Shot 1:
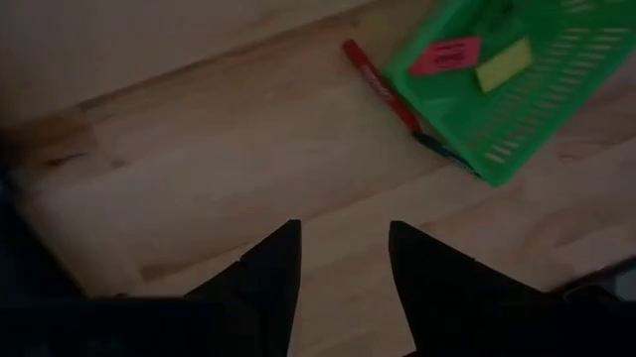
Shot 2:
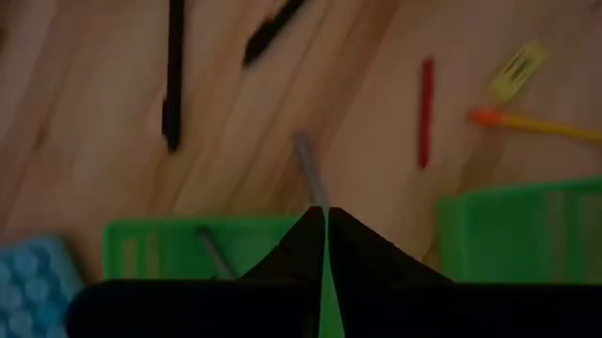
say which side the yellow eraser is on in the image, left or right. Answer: right
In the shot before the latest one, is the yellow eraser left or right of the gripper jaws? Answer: right
